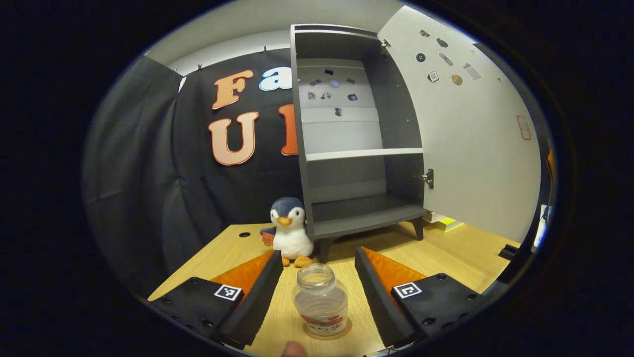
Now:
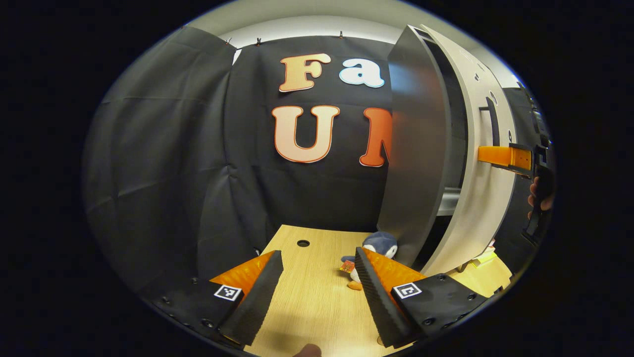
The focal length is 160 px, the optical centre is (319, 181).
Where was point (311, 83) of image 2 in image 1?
[236, 97]
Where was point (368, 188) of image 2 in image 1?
[295, 176]
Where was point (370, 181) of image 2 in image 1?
[295, 169]
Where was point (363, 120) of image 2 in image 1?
[279, 117]
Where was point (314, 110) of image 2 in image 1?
[238, 118]
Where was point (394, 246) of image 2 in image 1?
[297, 208]
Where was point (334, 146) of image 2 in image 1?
[258, 144]
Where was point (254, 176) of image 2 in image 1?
[202, 185]
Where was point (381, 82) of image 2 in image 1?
[292, 83]
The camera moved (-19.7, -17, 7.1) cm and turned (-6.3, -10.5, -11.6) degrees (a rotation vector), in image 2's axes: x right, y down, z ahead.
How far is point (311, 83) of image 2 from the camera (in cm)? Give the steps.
Match in image 1: (236, 97)
Lens distortion: too large to triangulate
Depth ≈ 68.6 cm
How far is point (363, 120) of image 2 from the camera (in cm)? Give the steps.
Match in image 1: (279, 117)
Lens distortion: too large to triangulate
Depth ≈ 69.0 cm
